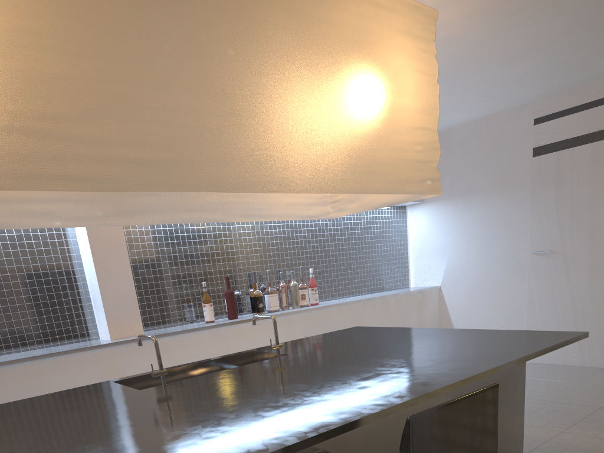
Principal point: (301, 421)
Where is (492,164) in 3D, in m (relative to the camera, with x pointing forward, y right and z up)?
(2.46, 0.96, 1.30)

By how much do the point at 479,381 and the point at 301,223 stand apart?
5.11 ft

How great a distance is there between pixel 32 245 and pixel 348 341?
118 cm

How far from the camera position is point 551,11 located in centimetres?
140

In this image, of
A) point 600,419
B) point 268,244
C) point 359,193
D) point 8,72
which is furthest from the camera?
point 268,244

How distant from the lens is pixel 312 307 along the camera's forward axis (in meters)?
2.34

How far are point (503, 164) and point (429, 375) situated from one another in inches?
79.6

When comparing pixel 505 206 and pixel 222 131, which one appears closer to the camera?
pixel 222 131

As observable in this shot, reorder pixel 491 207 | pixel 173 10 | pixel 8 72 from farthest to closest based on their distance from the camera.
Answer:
1. pixel 491 207
2. pixel 173 10
3. pixel 8 72

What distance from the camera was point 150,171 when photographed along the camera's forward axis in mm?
819

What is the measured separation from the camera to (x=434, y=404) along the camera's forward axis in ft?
3.70

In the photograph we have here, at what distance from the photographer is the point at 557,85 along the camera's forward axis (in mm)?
2059

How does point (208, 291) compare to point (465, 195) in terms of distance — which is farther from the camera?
point (465, 195)

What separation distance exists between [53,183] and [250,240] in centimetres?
161

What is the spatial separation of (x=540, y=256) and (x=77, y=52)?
2.27 metres

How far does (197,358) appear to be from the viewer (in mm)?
1962

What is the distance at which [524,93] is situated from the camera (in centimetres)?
212

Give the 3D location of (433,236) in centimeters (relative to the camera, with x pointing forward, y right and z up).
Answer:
(282, 76, 108)

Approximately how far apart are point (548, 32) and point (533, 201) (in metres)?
0.90

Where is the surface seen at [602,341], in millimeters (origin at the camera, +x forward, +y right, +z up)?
(2286, 1416, 376)

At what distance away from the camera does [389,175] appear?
3.85 ft

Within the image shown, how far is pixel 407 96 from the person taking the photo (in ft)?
3.83

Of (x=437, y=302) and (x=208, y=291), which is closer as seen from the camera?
(x=208, y=291)
